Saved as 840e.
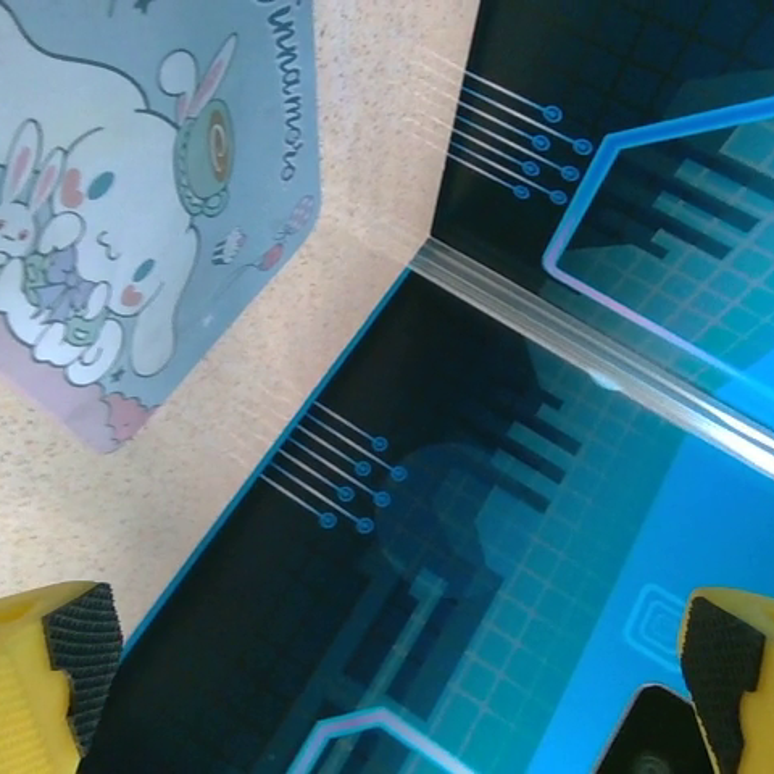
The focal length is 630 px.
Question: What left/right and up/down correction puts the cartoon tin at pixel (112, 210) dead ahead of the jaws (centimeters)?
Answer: left 6.9 cm, then up 4.2 cm

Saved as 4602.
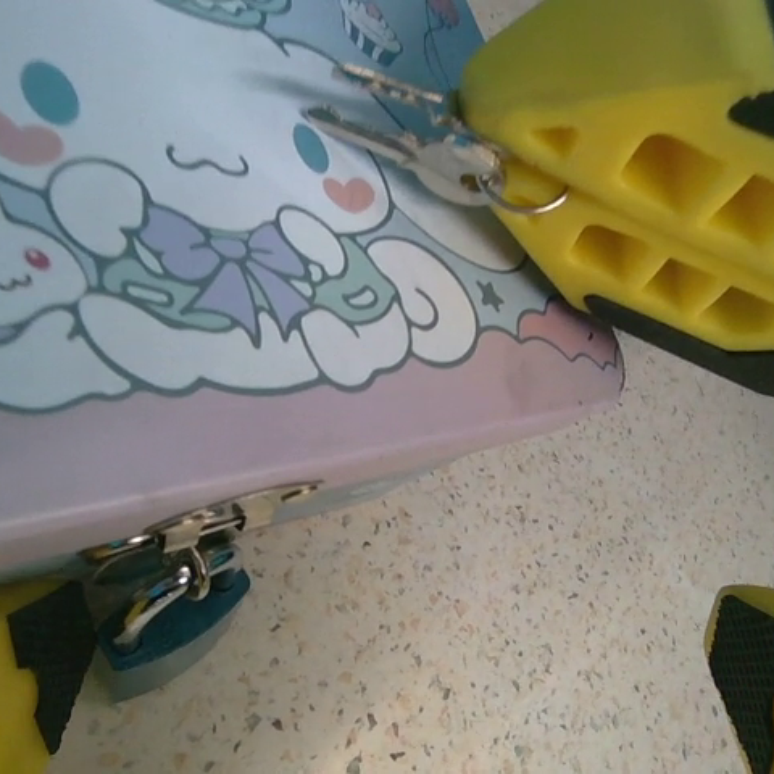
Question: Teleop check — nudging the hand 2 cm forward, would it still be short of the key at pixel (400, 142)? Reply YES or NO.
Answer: YES

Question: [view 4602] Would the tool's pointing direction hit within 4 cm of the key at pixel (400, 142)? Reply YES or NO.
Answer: NO

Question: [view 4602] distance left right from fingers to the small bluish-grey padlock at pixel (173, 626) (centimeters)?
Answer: left 3.9 cm

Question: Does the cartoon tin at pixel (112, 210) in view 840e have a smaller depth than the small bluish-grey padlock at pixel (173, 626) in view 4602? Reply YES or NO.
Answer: NO

